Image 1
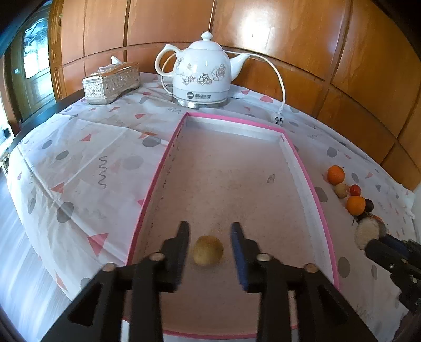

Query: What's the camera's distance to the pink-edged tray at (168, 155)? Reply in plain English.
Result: It's about 190 mm away.
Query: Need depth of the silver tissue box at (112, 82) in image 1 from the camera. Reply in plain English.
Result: It's 321 mm away.
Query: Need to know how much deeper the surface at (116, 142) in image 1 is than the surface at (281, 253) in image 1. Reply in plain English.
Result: The surface at (116, 142) in image 1 sits 88 mm further back.
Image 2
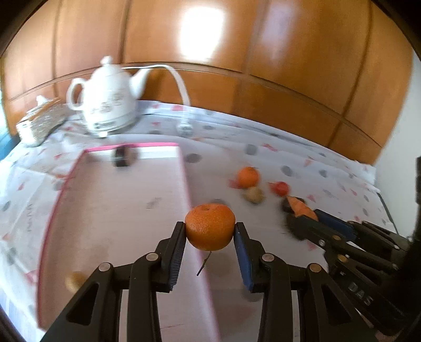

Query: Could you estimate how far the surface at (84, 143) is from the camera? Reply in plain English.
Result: It's 276 mm away.
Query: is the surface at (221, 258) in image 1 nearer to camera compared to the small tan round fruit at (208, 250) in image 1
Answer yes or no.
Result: no
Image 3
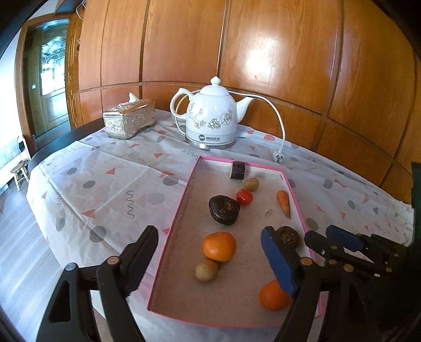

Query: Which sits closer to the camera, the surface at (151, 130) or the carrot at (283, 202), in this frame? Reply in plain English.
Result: The closer one is the carrot at (283, 202).
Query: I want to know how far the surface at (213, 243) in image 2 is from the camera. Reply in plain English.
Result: Roughly 107 mm from the viewpoint.
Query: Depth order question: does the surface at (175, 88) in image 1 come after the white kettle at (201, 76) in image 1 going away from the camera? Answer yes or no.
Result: yes
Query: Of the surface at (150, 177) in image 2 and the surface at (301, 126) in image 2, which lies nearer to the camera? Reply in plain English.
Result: The surface at (150, 177) in image 2 is nearer.
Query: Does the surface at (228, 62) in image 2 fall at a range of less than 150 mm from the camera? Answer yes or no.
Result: no
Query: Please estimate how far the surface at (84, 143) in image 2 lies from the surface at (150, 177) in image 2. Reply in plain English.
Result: roughly 208 mm
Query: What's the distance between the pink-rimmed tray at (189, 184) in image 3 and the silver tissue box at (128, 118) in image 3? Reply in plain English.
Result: Straight line: 333 mm.
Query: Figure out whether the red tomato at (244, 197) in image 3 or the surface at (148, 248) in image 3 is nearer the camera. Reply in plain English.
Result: Closer: the surface at (148, 248) in image 3
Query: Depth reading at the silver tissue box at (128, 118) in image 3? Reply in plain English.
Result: 422 mm.
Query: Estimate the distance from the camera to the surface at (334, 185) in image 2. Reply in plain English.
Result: 347 mm.
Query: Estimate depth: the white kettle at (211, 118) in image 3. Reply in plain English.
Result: Estimated at 376 mm.
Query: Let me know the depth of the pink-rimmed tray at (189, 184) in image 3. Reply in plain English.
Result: The depth is 265 mm.
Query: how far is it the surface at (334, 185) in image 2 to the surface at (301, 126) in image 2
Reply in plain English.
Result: Looks like 218 mm.
